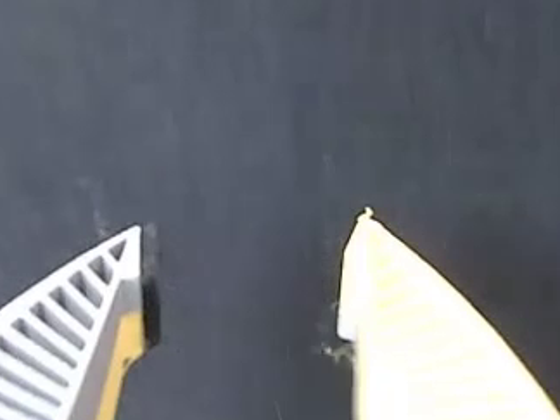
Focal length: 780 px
* **lens-to-point at (273, 374) distance:** 17.5 centimeters
* **camera range to the point at (44, 12):** 20.4 centimeters
* **distance camera to the point at (197, 388):** 17.5 centimeters
* **the point at (270, 230) depth (from camera):** 18.4 centimeters
* **spatial distance the point at (270, 230) to the point at (44, 12):** 8.7 centimeters
